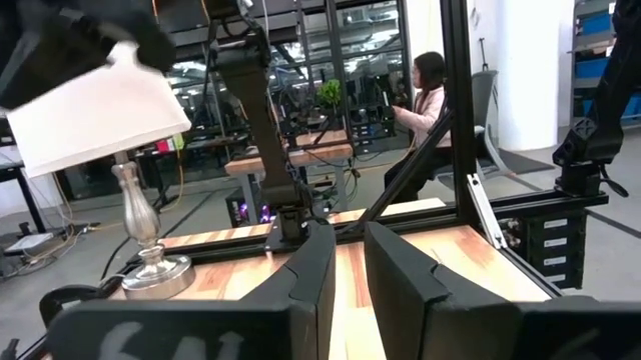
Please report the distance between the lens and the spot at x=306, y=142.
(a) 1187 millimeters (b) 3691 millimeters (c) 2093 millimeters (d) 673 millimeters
(c) 2093 millimeters
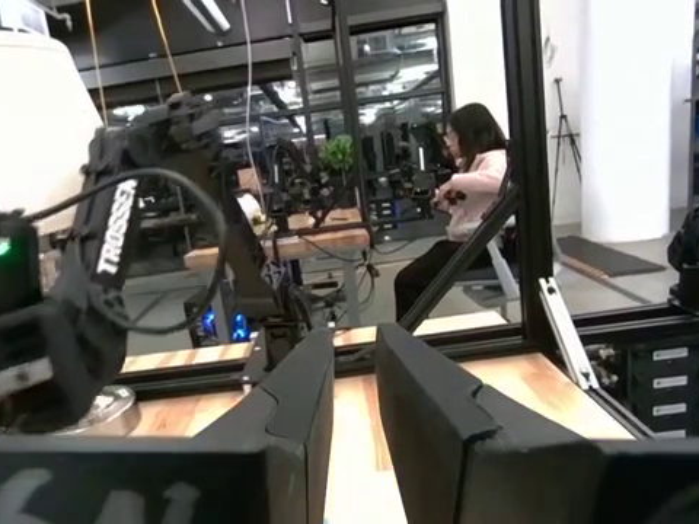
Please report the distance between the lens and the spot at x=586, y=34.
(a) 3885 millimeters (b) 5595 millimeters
(a) 3885 millimeters
